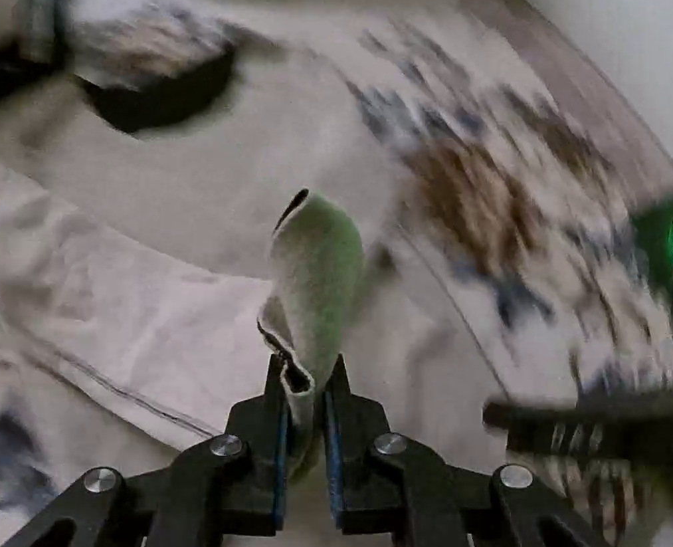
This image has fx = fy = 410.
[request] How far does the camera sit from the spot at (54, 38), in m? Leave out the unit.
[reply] 0.268
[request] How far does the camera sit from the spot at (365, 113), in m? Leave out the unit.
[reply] 0.314
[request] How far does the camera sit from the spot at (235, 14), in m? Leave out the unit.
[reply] 0.357
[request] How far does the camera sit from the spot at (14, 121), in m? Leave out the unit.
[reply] 0.265
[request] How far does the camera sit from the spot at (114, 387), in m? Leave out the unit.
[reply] 0.190
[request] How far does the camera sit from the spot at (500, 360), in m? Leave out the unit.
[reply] 0.237
